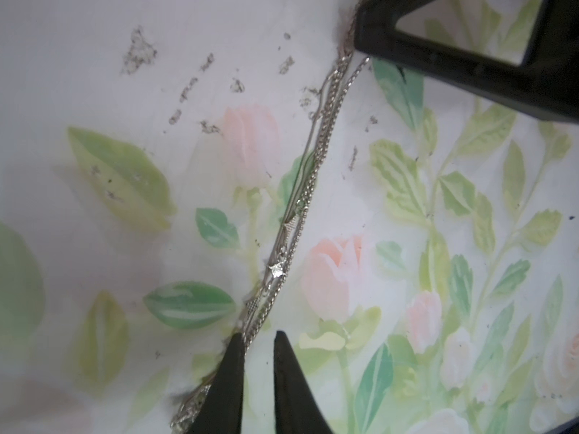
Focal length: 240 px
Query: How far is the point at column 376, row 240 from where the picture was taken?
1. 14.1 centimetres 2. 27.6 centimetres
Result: 1. 14.1 centimetres
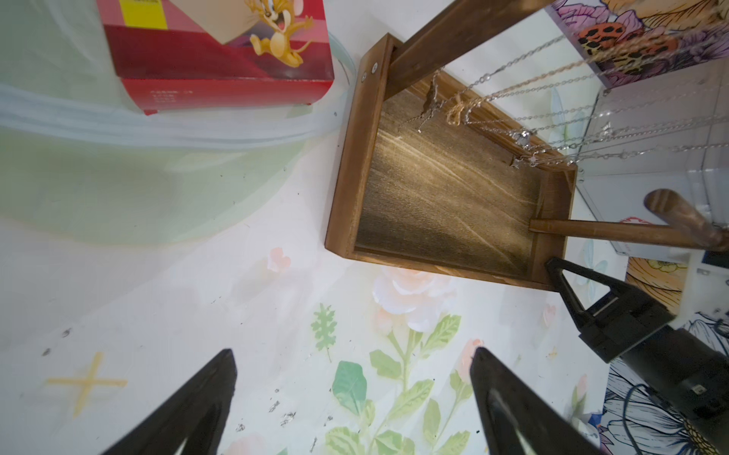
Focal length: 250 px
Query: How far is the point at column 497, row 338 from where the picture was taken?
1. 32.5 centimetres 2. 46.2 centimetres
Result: 1. 32.5 centimetres
